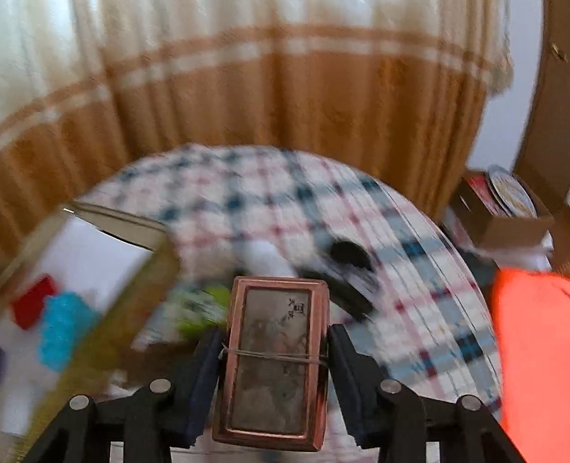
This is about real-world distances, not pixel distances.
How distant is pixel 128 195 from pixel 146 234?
0.13 meters

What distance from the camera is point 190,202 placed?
0.32 metres

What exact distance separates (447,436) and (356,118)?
0.70 meters

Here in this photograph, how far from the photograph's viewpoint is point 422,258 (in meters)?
0.24

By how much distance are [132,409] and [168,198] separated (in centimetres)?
30.6

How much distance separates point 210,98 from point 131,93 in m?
0.17

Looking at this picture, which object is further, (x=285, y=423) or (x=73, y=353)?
(x=73, y=353)

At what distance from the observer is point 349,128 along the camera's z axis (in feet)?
2.21

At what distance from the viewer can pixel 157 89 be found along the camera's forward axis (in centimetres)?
47.4

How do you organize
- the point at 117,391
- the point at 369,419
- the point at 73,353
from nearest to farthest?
the point at 369,419 → the point at 73,353 → the point at 117,391

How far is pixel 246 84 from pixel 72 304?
1.530 feet

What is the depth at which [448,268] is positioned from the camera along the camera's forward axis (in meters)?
0.23

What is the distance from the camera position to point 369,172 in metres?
0.80

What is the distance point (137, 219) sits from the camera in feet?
0.80

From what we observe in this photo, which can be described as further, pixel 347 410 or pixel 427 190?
pixel 427 190

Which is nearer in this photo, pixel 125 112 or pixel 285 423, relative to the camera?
pixel 285 423

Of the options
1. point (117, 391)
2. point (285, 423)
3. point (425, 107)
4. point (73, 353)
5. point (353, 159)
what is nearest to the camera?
point (285, 423)

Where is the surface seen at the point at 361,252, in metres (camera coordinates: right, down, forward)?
(0.059, 0.015, 0.213)

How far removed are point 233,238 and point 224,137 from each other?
36.5cm

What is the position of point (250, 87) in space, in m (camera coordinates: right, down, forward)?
(-0.062, -0.275, 0.486)

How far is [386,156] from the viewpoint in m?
0.76

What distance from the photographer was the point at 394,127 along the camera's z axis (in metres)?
0.70

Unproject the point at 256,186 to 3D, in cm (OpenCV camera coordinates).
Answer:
(-3.5, -5.5, 34.0)
